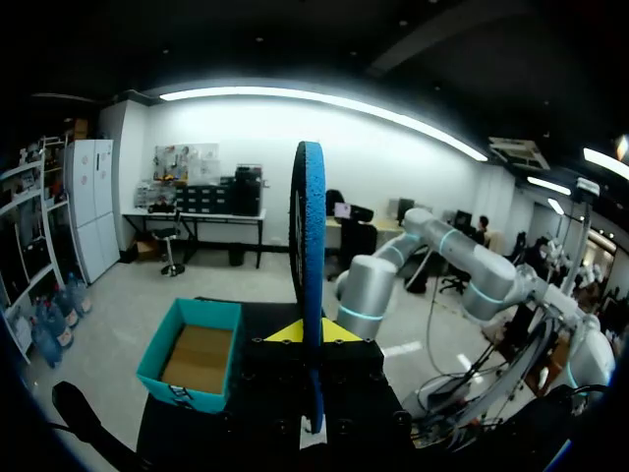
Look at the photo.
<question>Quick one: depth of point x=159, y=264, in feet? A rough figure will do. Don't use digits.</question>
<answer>eight feet</answer>
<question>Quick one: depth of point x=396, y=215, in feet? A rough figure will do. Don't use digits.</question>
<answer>eleven feet</answer>
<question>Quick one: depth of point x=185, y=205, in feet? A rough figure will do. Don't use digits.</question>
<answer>eight feet</answer>
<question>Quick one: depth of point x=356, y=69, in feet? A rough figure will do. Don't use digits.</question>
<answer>seven feet</answer>
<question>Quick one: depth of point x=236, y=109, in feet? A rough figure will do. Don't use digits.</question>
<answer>eight feet</answer>
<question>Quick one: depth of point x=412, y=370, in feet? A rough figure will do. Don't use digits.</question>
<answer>five feet</answer>
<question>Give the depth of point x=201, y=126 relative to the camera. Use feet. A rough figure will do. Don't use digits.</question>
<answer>eight feet</answer>
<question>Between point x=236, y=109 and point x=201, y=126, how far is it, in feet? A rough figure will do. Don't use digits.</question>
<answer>two feet</answer>
